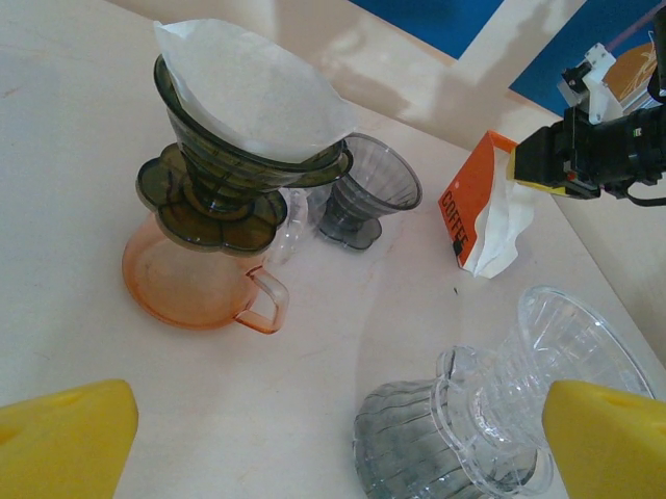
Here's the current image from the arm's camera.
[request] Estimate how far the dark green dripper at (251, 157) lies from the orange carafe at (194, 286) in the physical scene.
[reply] Just about 138mm.
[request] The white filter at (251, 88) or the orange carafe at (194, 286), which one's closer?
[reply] The white filter sits closer.
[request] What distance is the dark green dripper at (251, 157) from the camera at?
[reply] The camera is 191mm from the dark green dripper at (251, 157).
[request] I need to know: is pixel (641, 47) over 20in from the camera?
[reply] yes
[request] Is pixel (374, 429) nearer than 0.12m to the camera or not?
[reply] no
